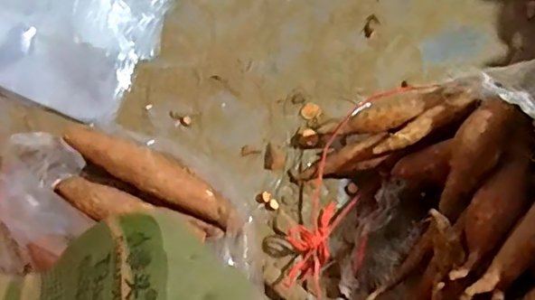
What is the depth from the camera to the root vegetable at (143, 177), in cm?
50.7
